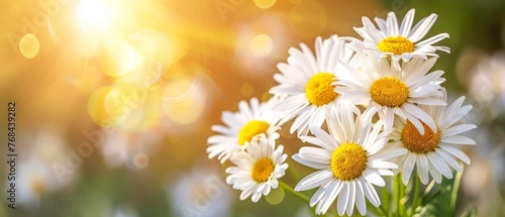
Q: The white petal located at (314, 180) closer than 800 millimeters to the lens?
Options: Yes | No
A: Yes
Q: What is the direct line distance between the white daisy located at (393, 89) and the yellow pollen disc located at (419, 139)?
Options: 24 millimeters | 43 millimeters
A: 24 millimeters
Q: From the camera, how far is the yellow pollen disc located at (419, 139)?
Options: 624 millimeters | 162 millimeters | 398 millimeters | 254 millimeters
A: 398 millimeters
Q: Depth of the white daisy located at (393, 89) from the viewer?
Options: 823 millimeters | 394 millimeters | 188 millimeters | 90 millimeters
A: 394 millimeters
